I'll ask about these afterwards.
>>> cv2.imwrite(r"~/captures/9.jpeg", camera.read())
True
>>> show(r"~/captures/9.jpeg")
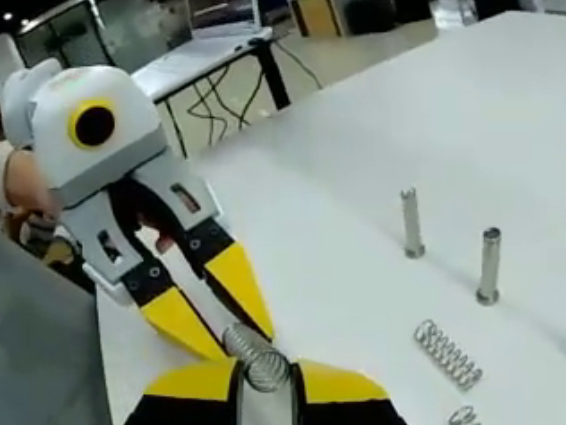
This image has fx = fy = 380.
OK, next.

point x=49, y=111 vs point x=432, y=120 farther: point x=432, y=120
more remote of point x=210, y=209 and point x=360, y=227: point x=360, y=227
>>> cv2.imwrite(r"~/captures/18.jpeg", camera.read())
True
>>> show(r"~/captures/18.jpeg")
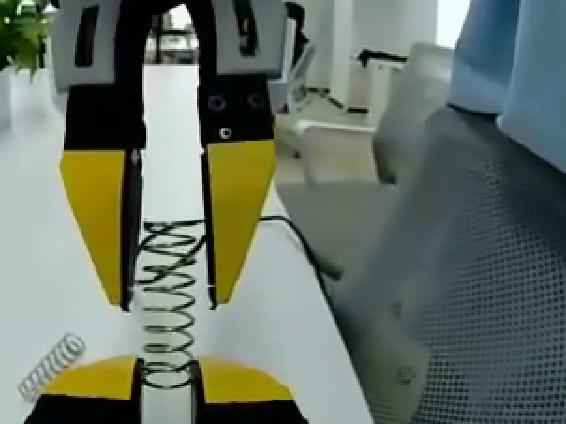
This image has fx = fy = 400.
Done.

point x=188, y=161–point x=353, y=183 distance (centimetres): 85
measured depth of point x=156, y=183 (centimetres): 47
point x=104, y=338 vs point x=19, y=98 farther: point x=19, y=98
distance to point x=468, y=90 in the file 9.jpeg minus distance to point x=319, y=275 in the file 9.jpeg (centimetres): 20
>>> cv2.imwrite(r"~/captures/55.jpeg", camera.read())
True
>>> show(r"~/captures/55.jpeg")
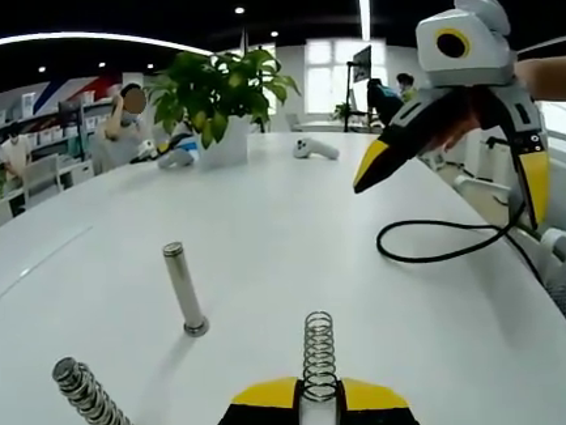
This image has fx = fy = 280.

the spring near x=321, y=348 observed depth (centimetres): 14
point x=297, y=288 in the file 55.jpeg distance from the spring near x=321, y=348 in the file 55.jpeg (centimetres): 6
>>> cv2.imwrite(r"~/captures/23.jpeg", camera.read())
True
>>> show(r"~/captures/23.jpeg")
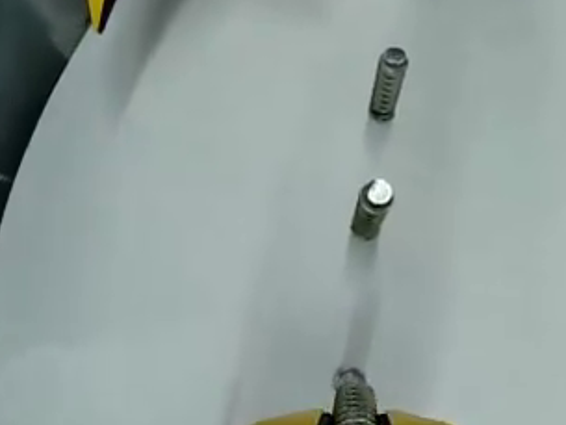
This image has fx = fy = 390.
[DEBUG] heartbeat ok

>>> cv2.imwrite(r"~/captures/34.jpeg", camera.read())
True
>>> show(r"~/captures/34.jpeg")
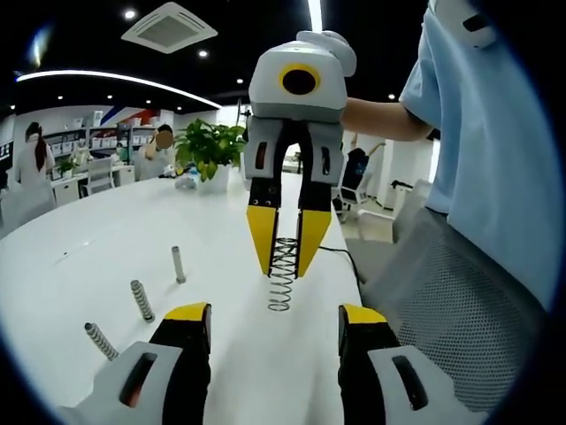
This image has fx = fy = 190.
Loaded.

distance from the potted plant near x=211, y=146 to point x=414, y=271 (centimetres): 74
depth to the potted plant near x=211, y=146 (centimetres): 66
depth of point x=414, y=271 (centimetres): 19
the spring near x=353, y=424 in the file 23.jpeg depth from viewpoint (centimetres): 11
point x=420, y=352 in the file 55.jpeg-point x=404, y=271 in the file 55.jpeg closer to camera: point x=420, y=352 in the file 55.jpeg
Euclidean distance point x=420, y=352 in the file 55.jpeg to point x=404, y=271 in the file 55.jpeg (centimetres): 9
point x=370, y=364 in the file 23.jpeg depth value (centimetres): 19
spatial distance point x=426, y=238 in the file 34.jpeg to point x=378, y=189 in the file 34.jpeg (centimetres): 492
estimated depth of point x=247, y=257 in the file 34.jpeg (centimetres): 34
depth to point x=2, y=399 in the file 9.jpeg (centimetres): 19
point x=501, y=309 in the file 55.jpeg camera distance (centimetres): 14
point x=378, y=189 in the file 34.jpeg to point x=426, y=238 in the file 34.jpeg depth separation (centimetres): 418
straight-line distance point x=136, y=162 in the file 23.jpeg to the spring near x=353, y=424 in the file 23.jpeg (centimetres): 21
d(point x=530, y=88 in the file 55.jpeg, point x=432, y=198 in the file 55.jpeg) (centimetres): 25
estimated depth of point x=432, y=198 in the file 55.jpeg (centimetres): 39
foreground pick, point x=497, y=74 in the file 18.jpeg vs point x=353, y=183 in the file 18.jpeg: point x=497, y=74 in the file 18.jpeg
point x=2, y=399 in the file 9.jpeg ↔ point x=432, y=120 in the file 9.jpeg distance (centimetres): 54
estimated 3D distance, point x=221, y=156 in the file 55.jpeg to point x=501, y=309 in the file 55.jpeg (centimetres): 67
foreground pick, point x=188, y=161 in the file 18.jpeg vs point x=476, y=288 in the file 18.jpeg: point x=476, y=288 in the file 18.jpeg
